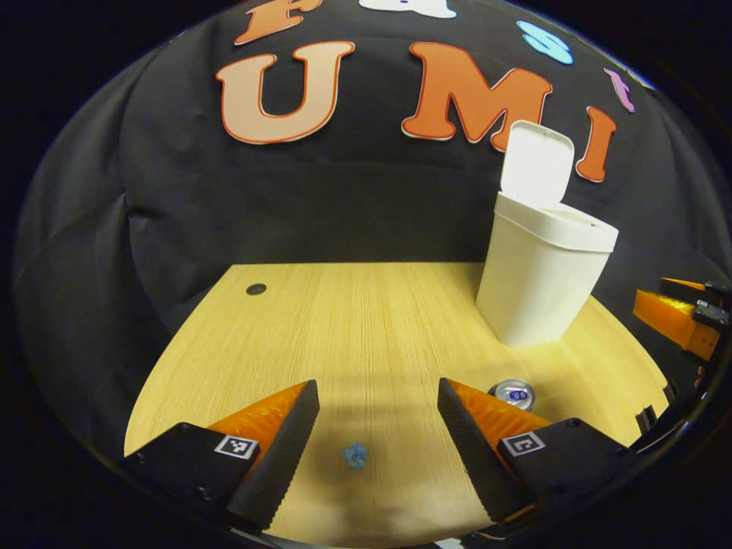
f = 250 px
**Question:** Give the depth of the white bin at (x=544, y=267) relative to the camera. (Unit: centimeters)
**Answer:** Roughly 28.5 centimeters

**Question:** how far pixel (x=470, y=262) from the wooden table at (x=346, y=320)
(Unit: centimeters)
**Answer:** Roughly 38.5 centimeters

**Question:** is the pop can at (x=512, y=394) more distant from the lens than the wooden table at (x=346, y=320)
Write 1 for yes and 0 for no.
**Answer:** 0

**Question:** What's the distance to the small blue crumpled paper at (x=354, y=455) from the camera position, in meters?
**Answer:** Roughly 0.214 meters

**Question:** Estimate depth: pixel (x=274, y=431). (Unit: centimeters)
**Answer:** Roughly 8.3 centimeters

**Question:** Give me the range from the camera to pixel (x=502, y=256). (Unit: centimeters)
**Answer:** Roughly 38.4 centimeters

